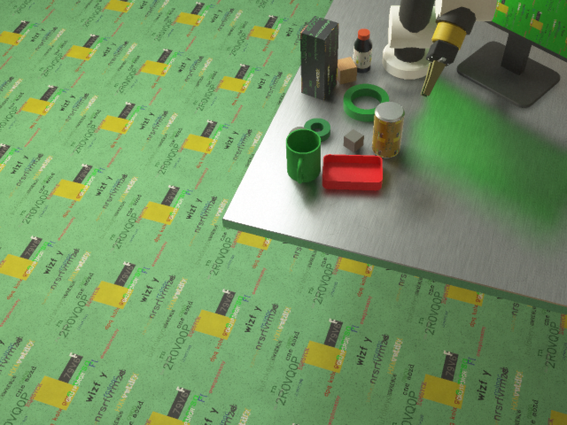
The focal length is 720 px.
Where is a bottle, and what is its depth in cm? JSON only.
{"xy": [362, 51], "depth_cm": 182.0}
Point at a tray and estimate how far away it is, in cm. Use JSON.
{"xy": [352, 172], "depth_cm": 165.0}
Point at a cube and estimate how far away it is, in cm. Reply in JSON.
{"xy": [346, 71], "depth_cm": 181.8}
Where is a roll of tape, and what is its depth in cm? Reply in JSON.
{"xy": [361, 92], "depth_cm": 180.7}
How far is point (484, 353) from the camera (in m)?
2.086
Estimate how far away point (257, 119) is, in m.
2.737
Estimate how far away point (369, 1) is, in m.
2.071
